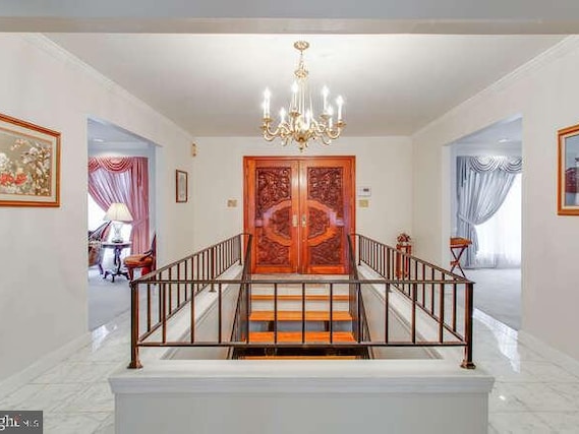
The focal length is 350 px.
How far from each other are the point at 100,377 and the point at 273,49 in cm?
280

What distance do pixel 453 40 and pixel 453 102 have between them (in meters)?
1.70

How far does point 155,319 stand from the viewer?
12.1ft

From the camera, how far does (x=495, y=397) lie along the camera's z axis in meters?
2.23

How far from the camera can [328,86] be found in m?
3.63

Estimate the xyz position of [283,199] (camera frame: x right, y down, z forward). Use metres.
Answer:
(-0.10, -0.30, 6.13)

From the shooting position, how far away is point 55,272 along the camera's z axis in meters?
2.83

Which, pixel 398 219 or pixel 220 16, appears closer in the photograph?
pixel 220 16

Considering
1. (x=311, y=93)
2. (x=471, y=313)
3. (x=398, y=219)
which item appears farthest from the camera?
(x=398, y=219)

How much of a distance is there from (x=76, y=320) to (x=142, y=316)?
86cm

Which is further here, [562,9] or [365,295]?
[365,295]

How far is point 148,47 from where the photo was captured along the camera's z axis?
2744mm

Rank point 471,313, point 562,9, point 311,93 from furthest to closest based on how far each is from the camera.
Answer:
point 311,93, point 471,313, point 562,9

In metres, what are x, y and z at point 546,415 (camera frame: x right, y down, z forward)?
(1.53, 1.17, 2.03)

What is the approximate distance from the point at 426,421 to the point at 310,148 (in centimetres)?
484

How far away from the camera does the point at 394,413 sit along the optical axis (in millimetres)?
1738

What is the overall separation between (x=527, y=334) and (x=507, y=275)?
3.96 m

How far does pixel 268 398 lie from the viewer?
68.8 inches

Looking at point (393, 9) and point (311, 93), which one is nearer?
point (393, 9)

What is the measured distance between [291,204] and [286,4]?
15.2 feet

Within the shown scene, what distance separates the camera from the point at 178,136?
5475mm

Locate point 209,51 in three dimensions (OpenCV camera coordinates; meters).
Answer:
(-0.64, -1.33, 2.81)

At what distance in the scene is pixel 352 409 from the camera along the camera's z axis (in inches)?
68.5
